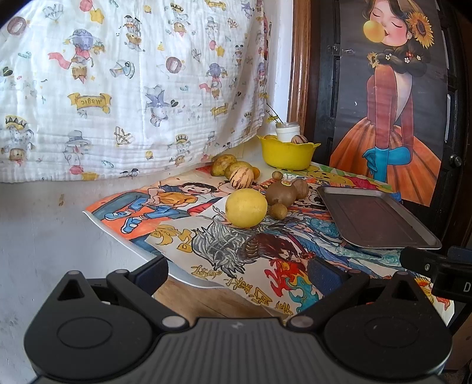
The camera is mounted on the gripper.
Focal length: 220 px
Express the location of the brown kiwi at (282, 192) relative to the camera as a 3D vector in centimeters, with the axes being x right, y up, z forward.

[7.7, 2.2, 37.6]

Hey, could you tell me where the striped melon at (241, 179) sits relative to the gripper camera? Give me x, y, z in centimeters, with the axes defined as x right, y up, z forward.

[0.7, 5.4, 46.0]

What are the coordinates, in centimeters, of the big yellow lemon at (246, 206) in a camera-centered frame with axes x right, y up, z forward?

[1.2, -0.1, 29.8]

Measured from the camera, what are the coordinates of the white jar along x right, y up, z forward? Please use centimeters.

[15.4, 23.7, 66.6]

